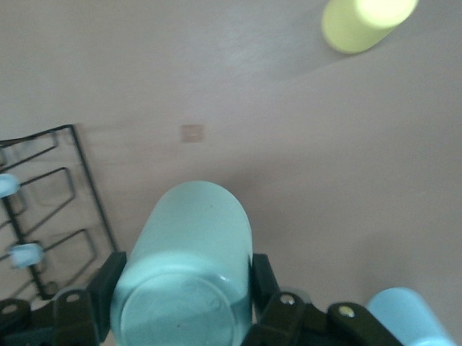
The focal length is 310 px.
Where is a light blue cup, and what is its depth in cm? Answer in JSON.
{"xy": [181, 294], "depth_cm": 11.9}
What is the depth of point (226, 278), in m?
0.12
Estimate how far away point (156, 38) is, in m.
0.39
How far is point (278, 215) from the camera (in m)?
0.41
